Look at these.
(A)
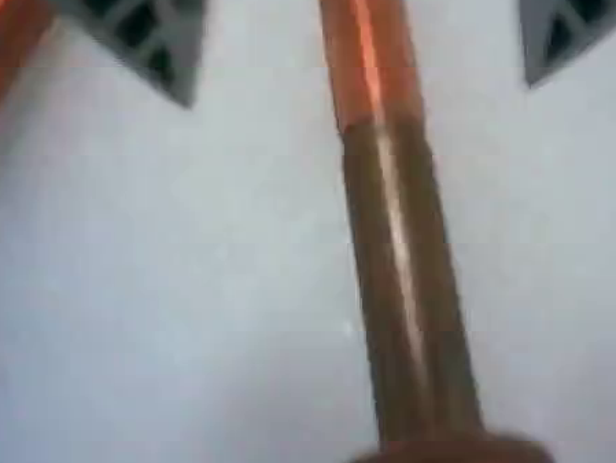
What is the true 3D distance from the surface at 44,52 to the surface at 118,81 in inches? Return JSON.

{"answer_in": 0.7}

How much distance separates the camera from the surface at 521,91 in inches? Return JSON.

{"answer_in": 5.9}

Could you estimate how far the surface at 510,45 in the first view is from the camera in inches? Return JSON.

{"answer_in": 5.7}

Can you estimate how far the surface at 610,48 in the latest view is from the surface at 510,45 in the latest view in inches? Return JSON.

{"answer_in": 0.9}

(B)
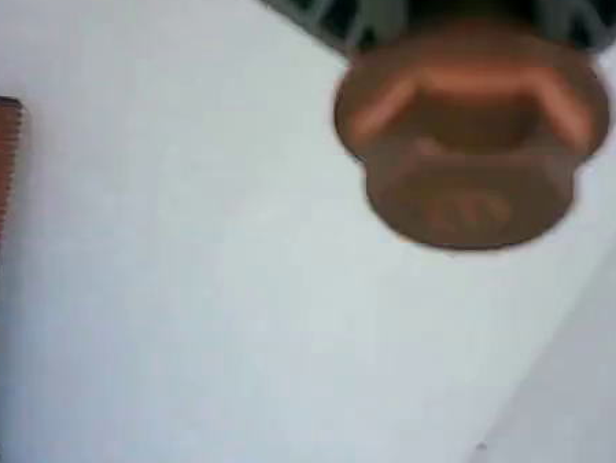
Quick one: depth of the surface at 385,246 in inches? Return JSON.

{"answer_in": 9.5}

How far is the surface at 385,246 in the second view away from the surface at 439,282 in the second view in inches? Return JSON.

{"answer_in": 1.0}

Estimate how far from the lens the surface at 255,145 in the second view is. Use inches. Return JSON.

{"answer_in": 9.5}

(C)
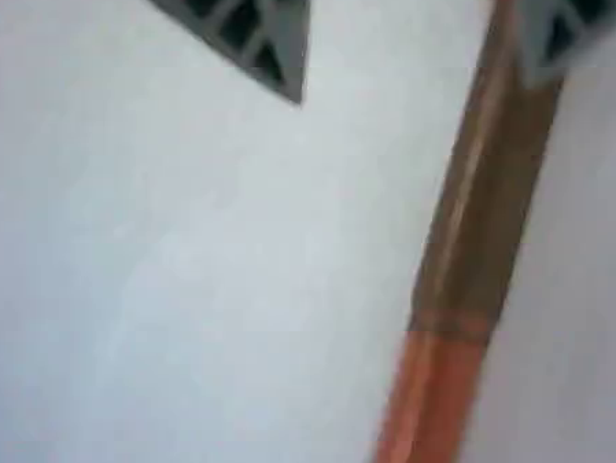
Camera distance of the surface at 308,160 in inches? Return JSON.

{"answer_in": 6.6}

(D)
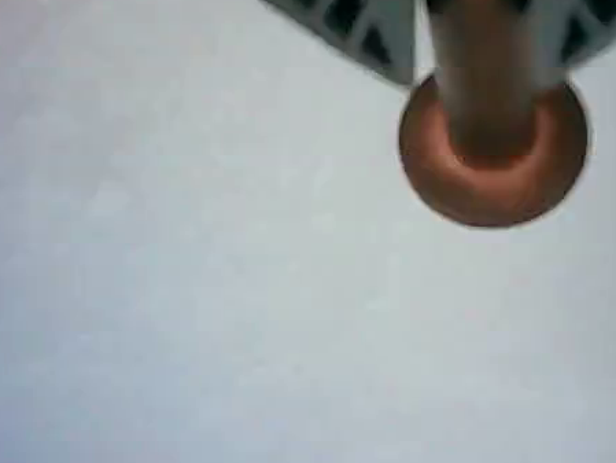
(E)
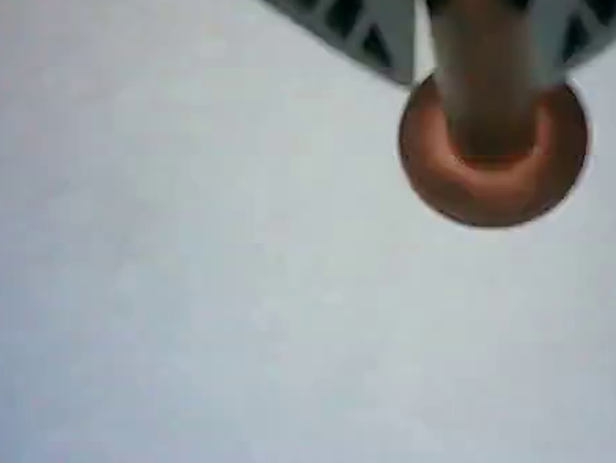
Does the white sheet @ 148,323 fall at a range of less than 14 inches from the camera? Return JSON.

{"answer": true}

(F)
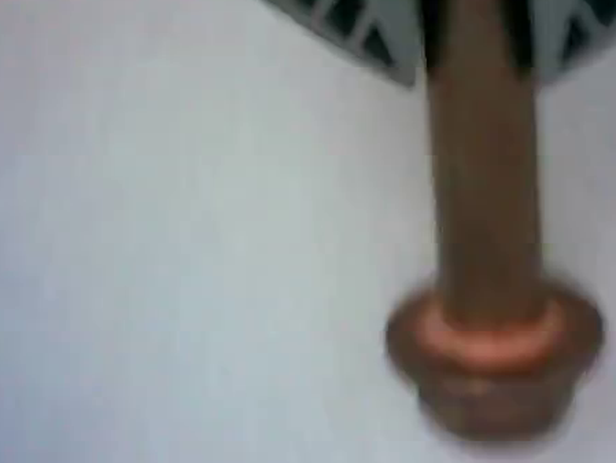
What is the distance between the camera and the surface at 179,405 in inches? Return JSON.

{"answer_in": 6.1}

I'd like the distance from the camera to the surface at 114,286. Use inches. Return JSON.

{"answer_in": 6.2}

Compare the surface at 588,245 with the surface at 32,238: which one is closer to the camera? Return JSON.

{"answer": "surface at 588,245"}

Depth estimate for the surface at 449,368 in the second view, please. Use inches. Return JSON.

{"answer_in": 9.6}

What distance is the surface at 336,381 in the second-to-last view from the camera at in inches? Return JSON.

{"answer_in": 10.4}

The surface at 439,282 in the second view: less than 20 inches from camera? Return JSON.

{"answer": true}

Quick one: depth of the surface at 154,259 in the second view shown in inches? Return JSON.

{"answer_in": 9.6}

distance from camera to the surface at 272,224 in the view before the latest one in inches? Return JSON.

{"answer_in": 10.6}

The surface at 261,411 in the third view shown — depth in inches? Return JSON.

{"answer_in": 7.4}

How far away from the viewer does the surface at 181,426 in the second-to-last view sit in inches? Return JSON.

{"answer_in": 10.7}

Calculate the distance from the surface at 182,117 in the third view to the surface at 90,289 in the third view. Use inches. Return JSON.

{"answer_in": 2.3}

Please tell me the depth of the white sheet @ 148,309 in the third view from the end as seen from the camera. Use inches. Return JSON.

{"answer_in": 10.2}

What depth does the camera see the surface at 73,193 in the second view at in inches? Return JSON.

{"answer_in": 9.6}

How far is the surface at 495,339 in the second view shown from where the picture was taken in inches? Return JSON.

{"answer_in": 9.6}

